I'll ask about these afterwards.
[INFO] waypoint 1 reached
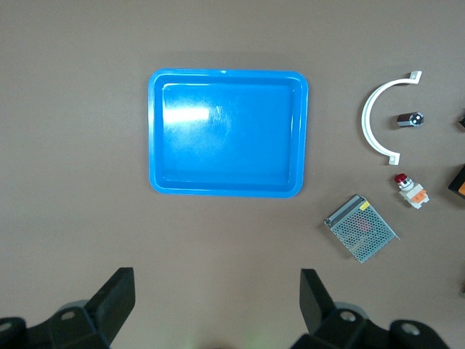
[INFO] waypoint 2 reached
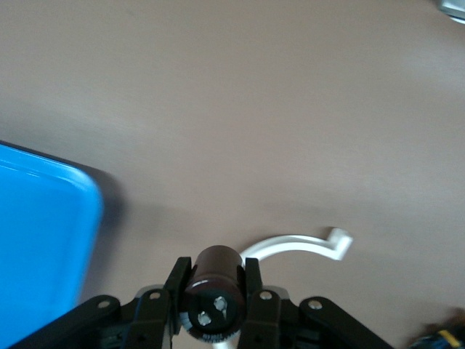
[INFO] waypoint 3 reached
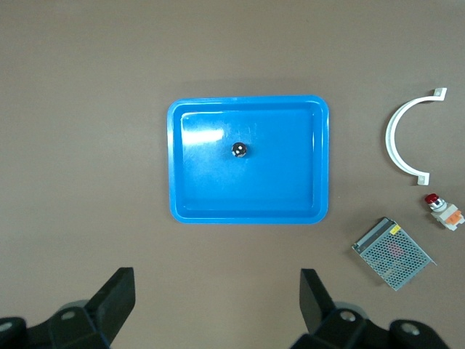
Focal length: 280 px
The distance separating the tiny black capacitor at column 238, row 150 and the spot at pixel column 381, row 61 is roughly 34.9 centimeters.
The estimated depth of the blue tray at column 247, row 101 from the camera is 57.5 centimeters.
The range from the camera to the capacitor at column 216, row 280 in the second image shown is 12.4 centimeters.
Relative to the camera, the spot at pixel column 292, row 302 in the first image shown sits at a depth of 67.5 centimeters.
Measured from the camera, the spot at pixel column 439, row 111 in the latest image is 57.8 centimeters away.
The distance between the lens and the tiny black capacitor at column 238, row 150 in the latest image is 56.4 centimeters.
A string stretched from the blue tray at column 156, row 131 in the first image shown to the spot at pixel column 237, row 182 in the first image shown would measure 21.0 centimeters.
